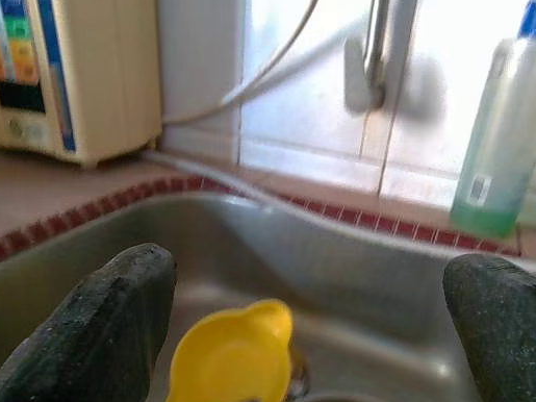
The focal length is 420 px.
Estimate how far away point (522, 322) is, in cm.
7.2
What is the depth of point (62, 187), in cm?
43.2
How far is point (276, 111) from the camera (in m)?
0.50
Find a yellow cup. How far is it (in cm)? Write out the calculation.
Location: (224, 366)
Edge pixels: (170, 376), (291, 376)
Size in pixels = 291 − 170 = 121 px
True size ≈ 10.7 cm
Depth = focal length × true size / size in pixels = 420 × 10.7 / 121 = 37.1 cm
